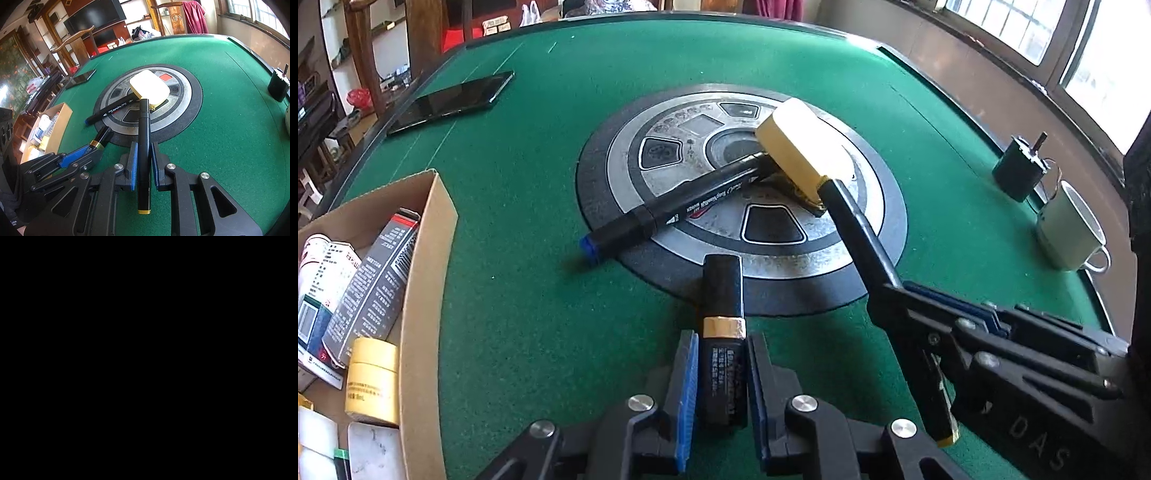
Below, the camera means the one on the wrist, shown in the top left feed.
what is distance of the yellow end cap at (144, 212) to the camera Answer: 81 millimeters.
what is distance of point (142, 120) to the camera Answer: 134 millimeters.
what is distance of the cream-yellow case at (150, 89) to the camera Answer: 168 millimeters.
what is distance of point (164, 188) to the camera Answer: 67 millimeters.
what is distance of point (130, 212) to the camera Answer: 98 millimeters.
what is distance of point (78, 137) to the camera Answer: 198 millimeters.
